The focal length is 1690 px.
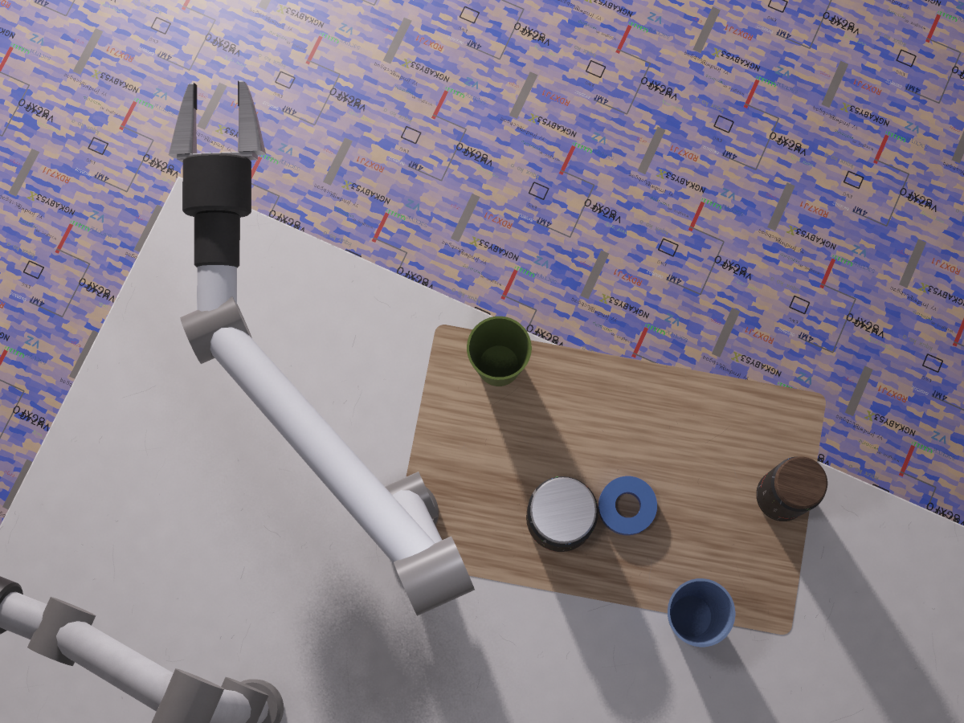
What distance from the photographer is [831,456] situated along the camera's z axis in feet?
9.326

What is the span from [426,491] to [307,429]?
0.785 feet

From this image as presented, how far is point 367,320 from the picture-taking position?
7.083 feet

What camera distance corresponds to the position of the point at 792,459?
1979 mm

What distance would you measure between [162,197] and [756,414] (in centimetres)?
125.5

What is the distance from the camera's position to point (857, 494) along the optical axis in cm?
211.3

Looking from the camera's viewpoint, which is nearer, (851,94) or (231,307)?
(231,307)

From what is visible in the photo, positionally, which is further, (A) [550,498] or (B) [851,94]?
(B) [851,94]

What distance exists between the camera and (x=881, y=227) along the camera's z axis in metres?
2.917

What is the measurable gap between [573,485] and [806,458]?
27.4 centimetres

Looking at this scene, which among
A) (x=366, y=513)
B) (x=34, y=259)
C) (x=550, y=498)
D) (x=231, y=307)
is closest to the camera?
(x=366, y=513)

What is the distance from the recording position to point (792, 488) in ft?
6.470

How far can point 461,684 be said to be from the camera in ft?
6.797

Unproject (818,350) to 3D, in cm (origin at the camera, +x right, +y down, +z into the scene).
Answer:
(57.2, -1.8, 287.7)

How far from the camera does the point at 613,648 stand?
6.820 ft

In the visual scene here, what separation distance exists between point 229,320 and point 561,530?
0.467 m

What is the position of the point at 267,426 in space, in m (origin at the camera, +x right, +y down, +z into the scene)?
(-0.271, 0.082, 2.133)

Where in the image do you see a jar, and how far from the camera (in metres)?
(561, 513), 2.013 metres
